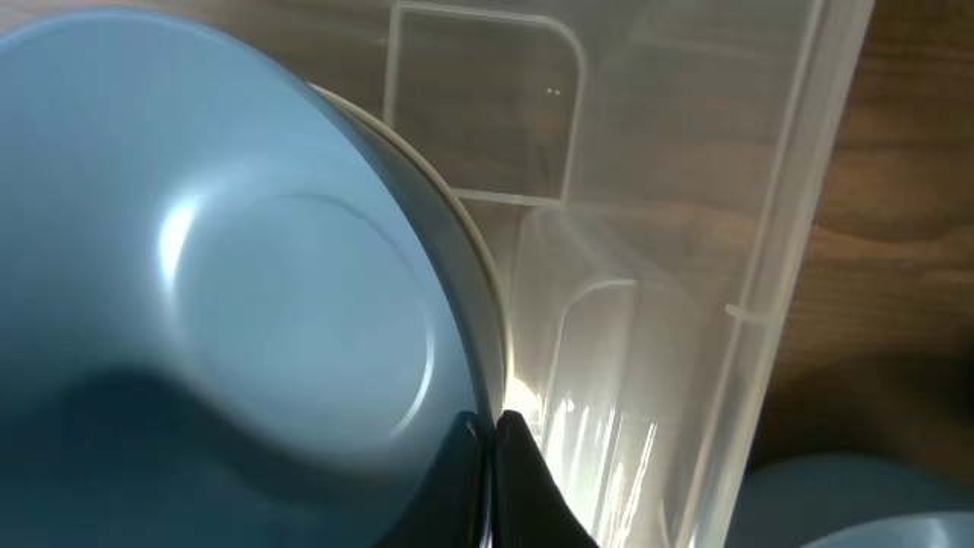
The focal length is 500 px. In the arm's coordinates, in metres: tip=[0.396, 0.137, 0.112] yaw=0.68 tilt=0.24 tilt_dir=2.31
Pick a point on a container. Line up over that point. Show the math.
Container: pixel (620, 122)
Going straight down, the gripper lands at: (488, 299)
Error right in the picture ≈ 0.053 m
Error up in the picture ≈ 0.073 m
Picture right, in the arm's axes = (cos(yaw), sin(yaw)) = (cos(0.68), sin(0.68)) = (0.778, 0.629)
Picture up, in the arm's axes = (-sin(yaw), cos(yaw)) = (-0.629, 0.778)
Move = error right × picture right + error up × picture up = 0.053 × (0.778, 0.629) + 0.073 × (-0.629, 0.778) = (-0.005, 0.090) m
Goal = tip + move = (0.396, 0.137) + (-0.005, 0.090) = (0.391, 0.227) m
Length of the move = √((-0.005)² + 0.090²) = 0.090 m
Lined up before moving (within 0.02 m)? 0.090 ≥ 0.02, so no
